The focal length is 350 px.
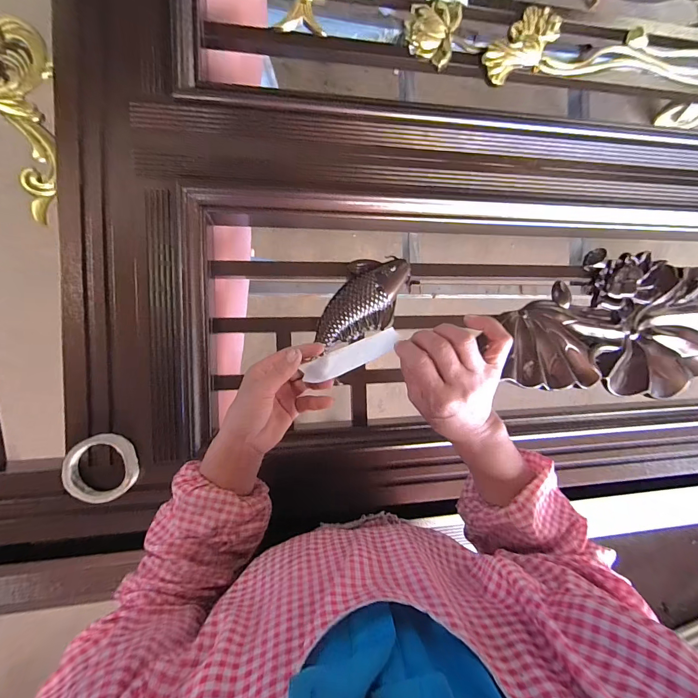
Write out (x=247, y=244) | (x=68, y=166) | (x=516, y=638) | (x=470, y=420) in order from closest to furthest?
(x=516, y=638), (x=470, y=420), (x=68, y=166), (x=247, y=244)

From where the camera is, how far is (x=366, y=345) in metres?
0.385

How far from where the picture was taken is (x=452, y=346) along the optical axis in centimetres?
31.6

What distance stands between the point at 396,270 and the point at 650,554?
1791 mm

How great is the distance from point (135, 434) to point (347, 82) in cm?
148.2

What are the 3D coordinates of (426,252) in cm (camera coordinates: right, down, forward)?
(33.5, -41.7, 151.6)

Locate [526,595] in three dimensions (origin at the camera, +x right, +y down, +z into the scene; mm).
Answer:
(128, 179, 247)

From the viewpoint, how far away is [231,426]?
0.366 m

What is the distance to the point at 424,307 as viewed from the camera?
1354 millimetres

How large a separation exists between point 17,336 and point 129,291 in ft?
3.775

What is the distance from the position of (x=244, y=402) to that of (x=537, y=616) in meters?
0.302

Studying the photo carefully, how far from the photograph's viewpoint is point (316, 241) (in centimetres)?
134.1

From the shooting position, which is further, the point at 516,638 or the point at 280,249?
the point at 280,249

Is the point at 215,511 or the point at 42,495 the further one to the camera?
the point at 42,495

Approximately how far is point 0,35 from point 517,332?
3.027 feet

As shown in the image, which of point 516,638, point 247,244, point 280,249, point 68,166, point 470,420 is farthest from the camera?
point 280,249

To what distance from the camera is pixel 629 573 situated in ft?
4.939

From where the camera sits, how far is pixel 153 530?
370 millimetres

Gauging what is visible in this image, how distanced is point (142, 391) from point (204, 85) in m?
0.475

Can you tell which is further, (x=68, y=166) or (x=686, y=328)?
(x=686, y=328)

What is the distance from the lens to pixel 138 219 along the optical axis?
52.0cm

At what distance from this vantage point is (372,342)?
0.380 meters

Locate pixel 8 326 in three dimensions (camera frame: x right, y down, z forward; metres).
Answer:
(-1.217, -0.079, 1.240)
